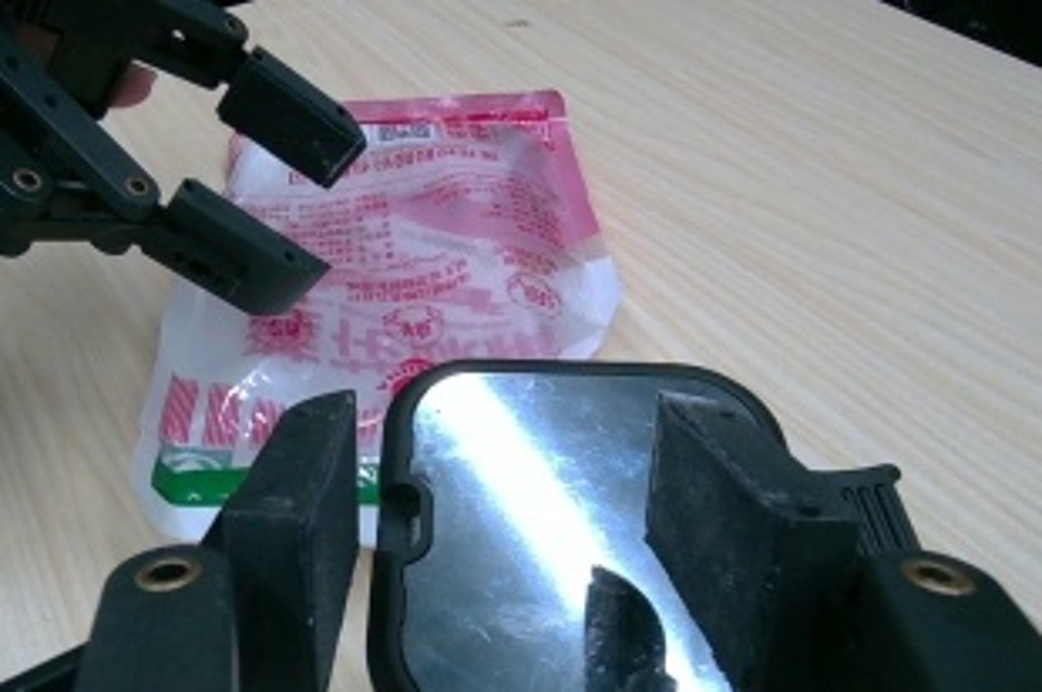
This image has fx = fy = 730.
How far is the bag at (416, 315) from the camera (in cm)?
24.3
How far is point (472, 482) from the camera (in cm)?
13.1
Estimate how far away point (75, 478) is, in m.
0.228
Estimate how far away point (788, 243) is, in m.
0.306
